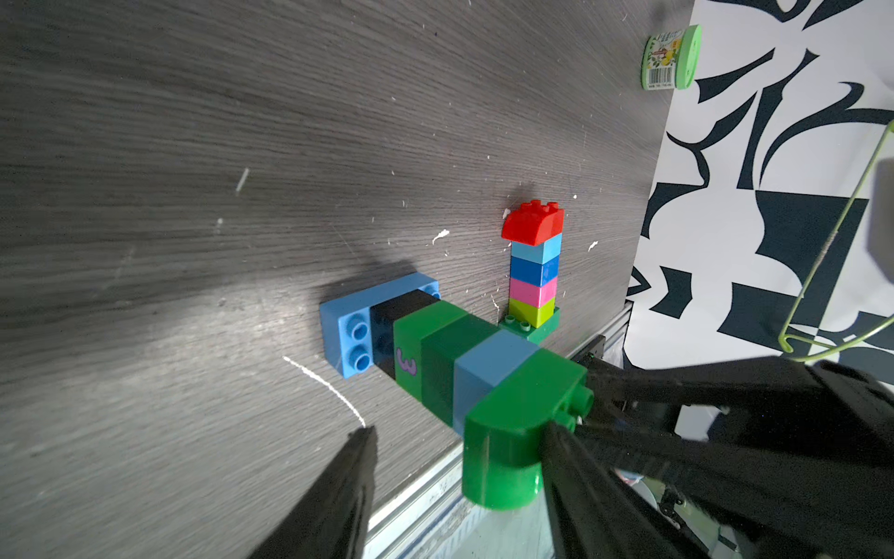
If the true camera distance of the light blue brick near column 541, row 253 were mistakenly recorded as the distance of the green brick near column 445, row 346, would the recorded value for the green brick near column 445, row 346 be too high or too low?
Options: too low | too high
=> too high
Treating the image as a 2D array with row 0 at the bottom, is the green brick near column 445, row 346 in a higher-numbered row than the light blue brick near column 541, row 253?
Options: no | yes
=> no
To bring the camera into contact with one of the light blue brick near column 541, row 253 or the green brick near column 445, row 346, which needs less travel?
Options: the light blue brick | the green brick
=> the green brick
Scanning the image from left to right, would you reach the light blue brick near column 541, row 253 after or before the gripper?
Options: after | before
=> after
